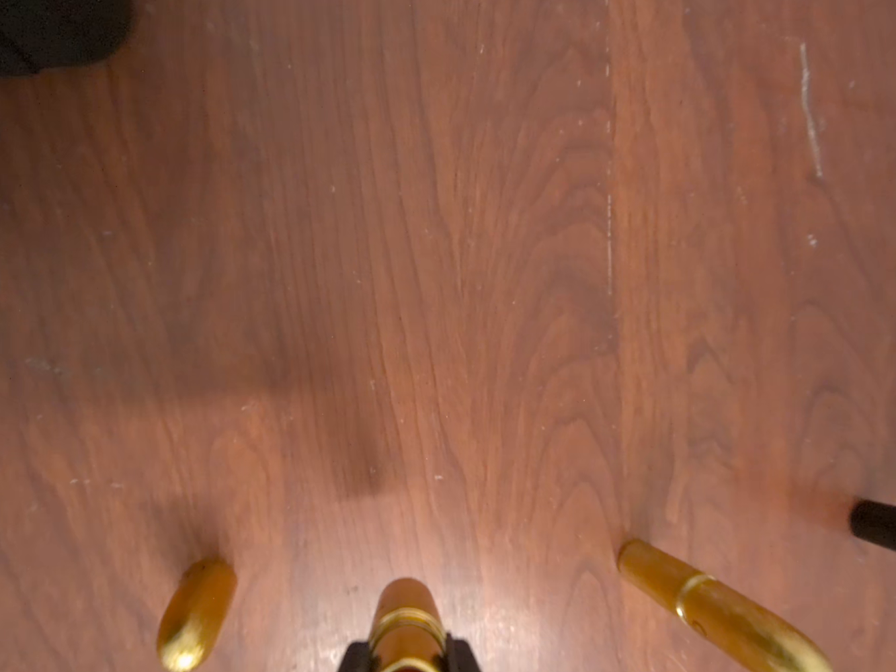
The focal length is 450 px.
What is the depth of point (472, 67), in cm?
16.3
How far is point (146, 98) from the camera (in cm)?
14.3
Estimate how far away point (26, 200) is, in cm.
13.9
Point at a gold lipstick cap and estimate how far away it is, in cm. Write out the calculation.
Pixel: (735, 624)
Opposite edges: (710, 642), (743, 596)
Span in pixels = √((743 − 710)² + (642 − 596)²) = 57 px
Physical span ≈ 1.8 cm
Depth = focal length × physical span / span in pixels = 450 × 1.8 / 57 = 14.2 cm
